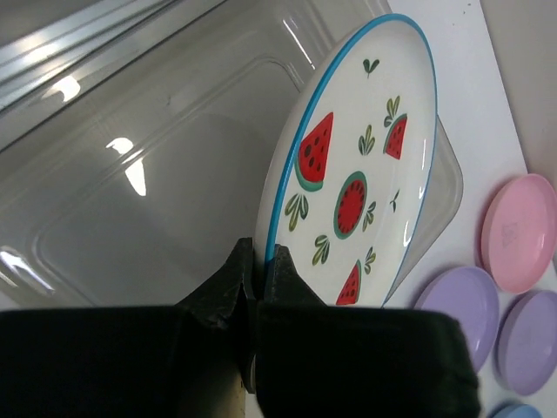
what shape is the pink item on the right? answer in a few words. round, like a disc
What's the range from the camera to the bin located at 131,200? 0.300 m
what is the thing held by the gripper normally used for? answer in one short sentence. it's normally used for serving or eating food.
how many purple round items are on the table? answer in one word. two
